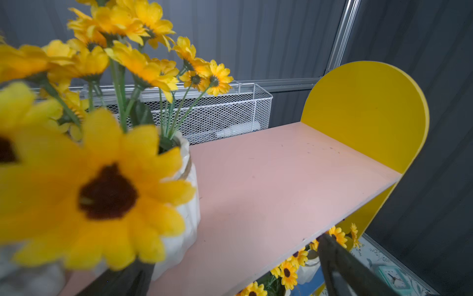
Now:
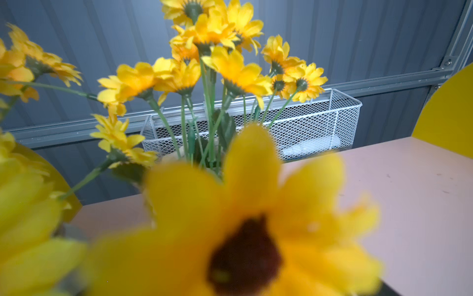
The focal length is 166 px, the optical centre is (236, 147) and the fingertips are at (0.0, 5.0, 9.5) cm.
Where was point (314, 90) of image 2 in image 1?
[224, 87]
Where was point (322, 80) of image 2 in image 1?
[229, 78]
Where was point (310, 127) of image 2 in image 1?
[236, 113]
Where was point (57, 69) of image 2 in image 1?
out of view
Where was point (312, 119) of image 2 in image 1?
[237, 106]
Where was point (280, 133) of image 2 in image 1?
[213, 118]
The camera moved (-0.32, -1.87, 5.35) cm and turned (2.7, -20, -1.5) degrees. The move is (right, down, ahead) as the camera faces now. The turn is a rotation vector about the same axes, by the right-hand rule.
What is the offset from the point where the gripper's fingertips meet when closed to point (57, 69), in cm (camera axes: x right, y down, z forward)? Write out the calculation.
Match in image 1: out of view, so can't triangulate
Estimated depth: about 11.0 cm
Right of the camera: about -11.9 cm
Down from the camera: about -4.9 cm
Offset = (right, down, depth) - fingertips = (-11.9, -4.9, 11.0) - (0.0, 5.0, 9.5) = (-11.9, -9.9, 1.5) cm
Would the fingertips close on that exact spot? no
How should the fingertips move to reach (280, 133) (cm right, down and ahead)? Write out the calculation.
Match in image 1: (213, 118)
Lens distortion: small
With the camera's turn undone = (213, 118) rotated by (-2.7, 20, 1.5) degrees = (272, 126)
Shift in x = 272 - 280 = -8 px, too small to triangulate
Estimated depth: about 31.5 cm
Right of the camera: about 8.4 cm
Down from the camera: about -2.5 cm
Offset = (right, down, depth) - fingertips = (8.4, -2.5, 31.5) - (0.0, 5.0, 9.5) = (8.4, -7.5, 22.0) cm
Would the fingertips close on that exact spot? no
